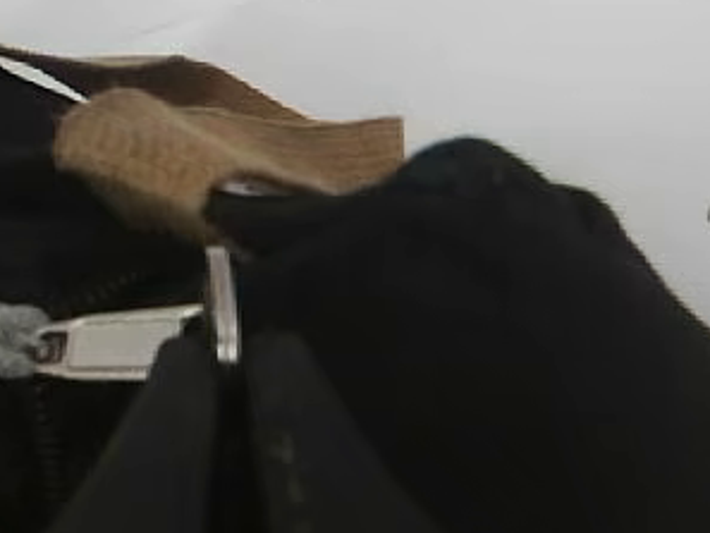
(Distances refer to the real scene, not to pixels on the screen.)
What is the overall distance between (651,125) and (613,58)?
2.3 cm

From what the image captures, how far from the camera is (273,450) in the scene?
0.312 feet

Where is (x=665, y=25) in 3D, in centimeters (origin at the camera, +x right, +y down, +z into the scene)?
(8.3, -6.5, 32.2)

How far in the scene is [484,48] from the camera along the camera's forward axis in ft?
1.105

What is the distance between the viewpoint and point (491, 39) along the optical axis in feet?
1.106

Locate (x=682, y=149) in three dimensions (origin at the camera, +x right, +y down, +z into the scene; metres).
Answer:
(0.083, -0.030, 0.309)

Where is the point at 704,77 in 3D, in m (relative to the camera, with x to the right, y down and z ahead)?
(0.090, -0.050, 0.314)

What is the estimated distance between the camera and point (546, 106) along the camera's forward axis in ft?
1.065

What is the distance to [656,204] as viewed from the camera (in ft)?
1.003

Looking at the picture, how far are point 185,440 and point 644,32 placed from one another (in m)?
0.258

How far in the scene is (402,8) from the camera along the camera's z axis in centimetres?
34.9

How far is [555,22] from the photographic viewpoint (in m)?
0.333

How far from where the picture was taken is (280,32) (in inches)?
14.17

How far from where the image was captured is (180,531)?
83mm
